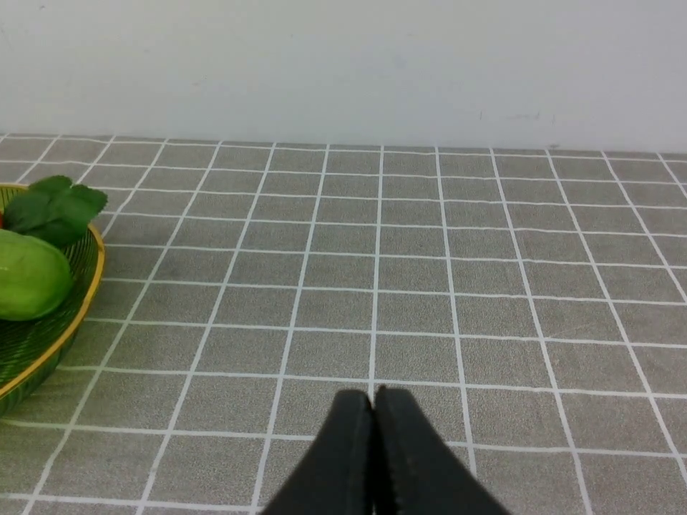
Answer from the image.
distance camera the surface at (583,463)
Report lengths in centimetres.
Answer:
Approx. 29.0 centimetres
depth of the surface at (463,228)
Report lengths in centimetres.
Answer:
Approx. 46.5 centimetres
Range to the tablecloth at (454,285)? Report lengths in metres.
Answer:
Approx. 0.406 metres
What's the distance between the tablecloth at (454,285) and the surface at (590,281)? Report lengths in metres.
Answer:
Approx. 0.087 metres
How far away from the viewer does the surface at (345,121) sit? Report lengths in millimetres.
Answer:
Approx. 578 millimetres
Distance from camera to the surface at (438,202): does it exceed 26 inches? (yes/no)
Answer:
No
